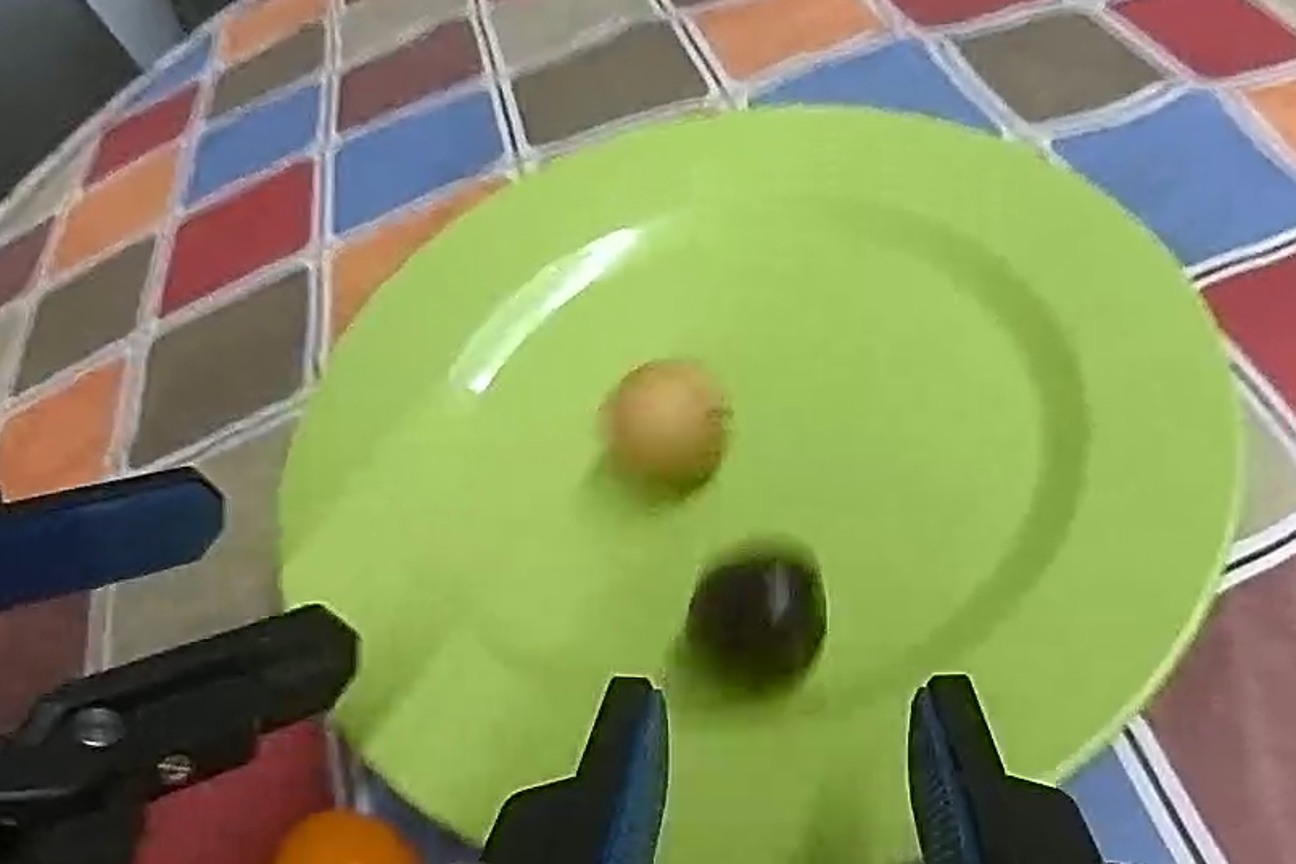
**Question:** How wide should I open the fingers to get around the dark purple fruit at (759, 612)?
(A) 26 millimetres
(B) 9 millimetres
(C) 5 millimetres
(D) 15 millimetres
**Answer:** (A) 26 millimetres

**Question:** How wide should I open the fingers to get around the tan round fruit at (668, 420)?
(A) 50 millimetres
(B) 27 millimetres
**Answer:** (B) 27 millimetres

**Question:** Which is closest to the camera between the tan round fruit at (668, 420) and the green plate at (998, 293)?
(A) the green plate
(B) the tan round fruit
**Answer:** (B) the tan round fruit

